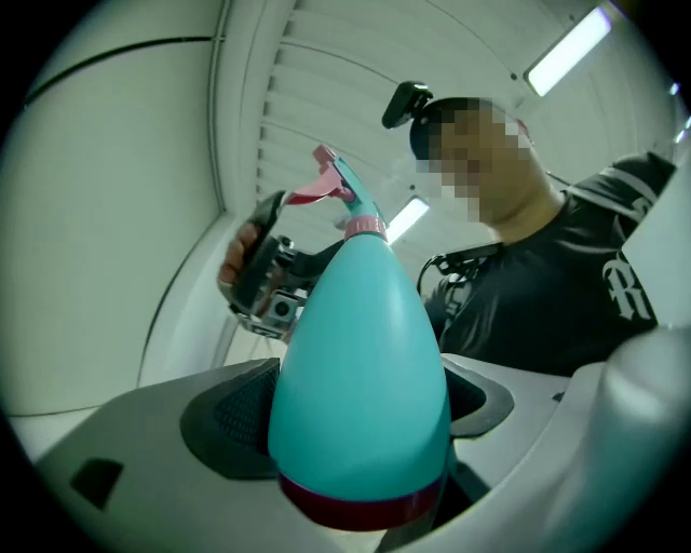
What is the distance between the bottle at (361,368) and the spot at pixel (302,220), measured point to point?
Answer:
Around 2.4 meters
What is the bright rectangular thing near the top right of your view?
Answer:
It is a ceiling light.
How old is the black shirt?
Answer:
I can't tell from the photo.
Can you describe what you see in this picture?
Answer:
A teal spray bottle with a pink trigger stands close to the camera, with a person in a black shirt and a cap-mounted device behind it.
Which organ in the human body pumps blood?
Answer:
The heart
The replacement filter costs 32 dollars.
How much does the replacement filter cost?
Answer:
32 dollars
